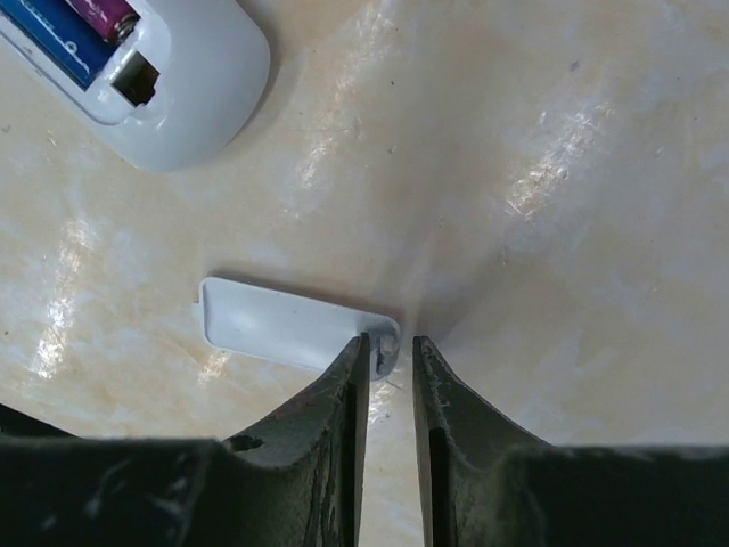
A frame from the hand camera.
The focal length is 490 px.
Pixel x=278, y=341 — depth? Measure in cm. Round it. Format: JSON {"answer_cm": 16}
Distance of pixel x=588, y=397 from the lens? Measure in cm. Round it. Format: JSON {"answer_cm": 15}
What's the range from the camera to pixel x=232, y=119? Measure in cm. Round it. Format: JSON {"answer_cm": 12}
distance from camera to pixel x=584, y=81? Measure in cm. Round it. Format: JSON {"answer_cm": 11}
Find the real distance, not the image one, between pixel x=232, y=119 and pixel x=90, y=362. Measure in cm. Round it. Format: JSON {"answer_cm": 11}
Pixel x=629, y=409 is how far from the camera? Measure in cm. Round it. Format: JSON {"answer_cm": 15}
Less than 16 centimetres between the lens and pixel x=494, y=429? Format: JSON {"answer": true}
